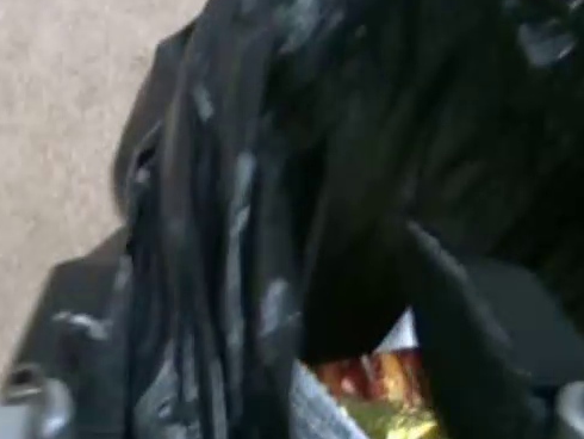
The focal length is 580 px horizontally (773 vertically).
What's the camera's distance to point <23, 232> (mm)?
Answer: about 410 mm
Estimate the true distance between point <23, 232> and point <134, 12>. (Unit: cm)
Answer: about 18.9 cm
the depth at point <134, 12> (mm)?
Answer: about 516 mm
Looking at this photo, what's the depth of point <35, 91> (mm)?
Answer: about 462 mm
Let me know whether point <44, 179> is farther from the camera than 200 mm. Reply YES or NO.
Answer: YES
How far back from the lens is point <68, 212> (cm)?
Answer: about 42.4 cm
